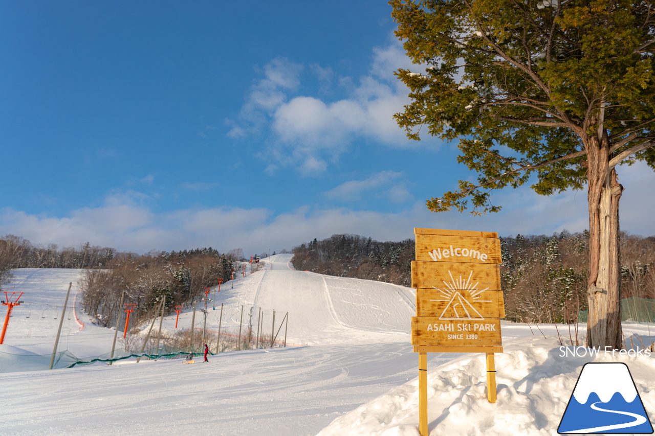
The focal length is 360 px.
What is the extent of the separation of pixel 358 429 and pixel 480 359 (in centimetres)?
237

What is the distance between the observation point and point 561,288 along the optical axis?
38469 millimetres

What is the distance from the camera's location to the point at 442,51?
23.9 ft

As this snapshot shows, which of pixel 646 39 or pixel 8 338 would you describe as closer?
pixel 646 39

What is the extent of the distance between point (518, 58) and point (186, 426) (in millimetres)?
8901

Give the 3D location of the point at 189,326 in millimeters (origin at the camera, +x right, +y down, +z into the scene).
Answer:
(-18748, 14818, 49000)

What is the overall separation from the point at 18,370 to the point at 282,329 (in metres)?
30.5

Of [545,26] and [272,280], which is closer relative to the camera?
[545,26]

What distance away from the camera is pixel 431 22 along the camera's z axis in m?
6.60

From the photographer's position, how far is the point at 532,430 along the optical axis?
3.27 m

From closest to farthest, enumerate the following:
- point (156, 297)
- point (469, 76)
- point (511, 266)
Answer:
1. point (469, 76)
2. point (156, 297)
3. point (511, 266)

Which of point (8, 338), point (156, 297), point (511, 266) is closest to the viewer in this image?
point (8, 338)

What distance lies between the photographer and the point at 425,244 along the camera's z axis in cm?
422

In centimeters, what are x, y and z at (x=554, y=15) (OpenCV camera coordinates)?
(407, -363, 645)

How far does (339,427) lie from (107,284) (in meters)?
69.4

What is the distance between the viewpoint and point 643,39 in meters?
6.30

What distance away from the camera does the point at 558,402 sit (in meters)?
3.82

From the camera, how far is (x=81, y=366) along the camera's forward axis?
65.0 feet

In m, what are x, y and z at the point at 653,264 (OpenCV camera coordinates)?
(38.32, 5.48, 42.41)

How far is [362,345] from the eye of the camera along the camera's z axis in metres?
26.4

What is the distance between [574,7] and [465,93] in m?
2.05

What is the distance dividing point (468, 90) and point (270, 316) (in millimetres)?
49221

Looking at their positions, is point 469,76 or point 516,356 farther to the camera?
point 469,76
